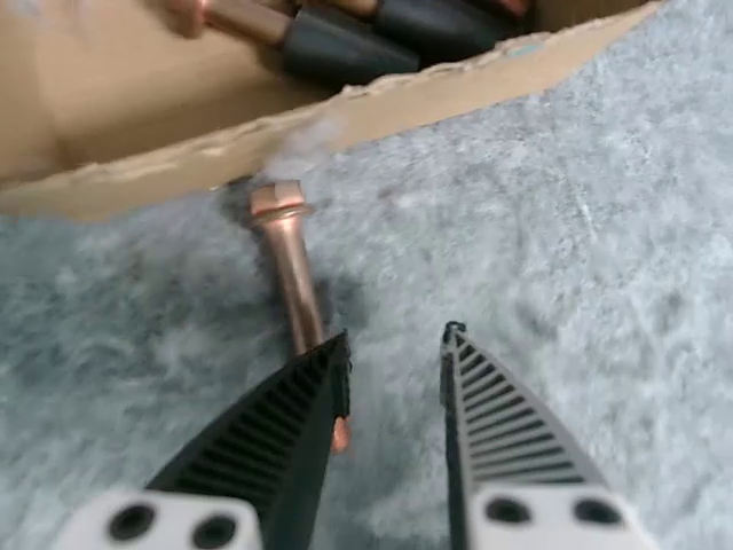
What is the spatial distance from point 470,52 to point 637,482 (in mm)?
137

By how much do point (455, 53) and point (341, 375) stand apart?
0.302 feet

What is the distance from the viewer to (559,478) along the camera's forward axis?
78 mm

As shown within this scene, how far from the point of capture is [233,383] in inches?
5.60

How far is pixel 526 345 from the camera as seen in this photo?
156 mm

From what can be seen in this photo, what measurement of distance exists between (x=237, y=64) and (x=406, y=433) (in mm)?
115

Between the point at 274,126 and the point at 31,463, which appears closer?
the point at 274,126

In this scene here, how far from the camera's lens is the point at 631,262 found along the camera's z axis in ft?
0.534

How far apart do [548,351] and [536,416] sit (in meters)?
0.070

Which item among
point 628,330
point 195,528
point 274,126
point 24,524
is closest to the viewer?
point 195,528

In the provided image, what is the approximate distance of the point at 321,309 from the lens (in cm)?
14.7

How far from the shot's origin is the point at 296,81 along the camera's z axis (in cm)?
14.7

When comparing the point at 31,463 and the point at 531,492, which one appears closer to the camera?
the point at 531,492

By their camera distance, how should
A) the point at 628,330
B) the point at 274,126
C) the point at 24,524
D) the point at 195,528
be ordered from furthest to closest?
the point at 628,330
the point at 24,524
the point at 274,126
the point at 195,528

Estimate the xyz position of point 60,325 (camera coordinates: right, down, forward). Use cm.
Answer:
(-8.1, 1.3, 13.6)

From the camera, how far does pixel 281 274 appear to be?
0.452 feet

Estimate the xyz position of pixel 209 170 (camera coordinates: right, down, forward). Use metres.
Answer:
(-0.036, -0.024, 0.119)

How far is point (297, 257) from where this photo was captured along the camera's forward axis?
13.7 centimetres

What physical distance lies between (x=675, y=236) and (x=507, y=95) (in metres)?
0.071

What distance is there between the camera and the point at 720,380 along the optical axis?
166mm

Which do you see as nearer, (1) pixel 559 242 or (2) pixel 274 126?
(2) pixel 274 126

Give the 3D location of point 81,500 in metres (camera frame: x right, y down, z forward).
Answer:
(-0.074, 0.059, 0.135)

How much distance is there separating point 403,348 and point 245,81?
88mm
